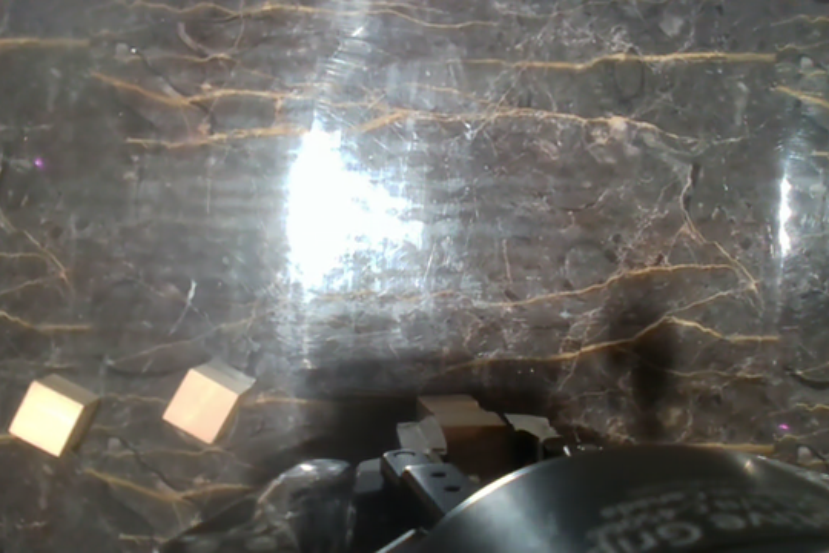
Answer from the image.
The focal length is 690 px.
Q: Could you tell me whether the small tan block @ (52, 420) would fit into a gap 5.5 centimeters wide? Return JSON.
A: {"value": true}
